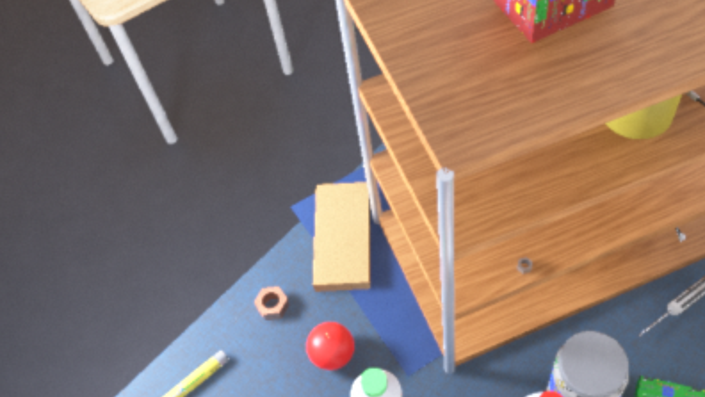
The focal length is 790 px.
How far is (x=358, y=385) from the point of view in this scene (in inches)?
35.61

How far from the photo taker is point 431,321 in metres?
1.032

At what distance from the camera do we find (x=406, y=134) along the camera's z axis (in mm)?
854

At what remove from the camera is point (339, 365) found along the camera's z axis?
1001mm

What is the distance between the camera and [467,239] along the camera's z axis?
77.3cm

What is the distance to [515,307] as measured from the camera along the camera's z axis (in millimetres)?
1029

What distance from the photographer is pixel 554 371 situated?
34.94 inches

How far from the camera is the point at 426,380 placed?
3.300ft

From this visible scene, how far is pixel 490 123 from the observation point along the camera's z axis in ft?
2.210
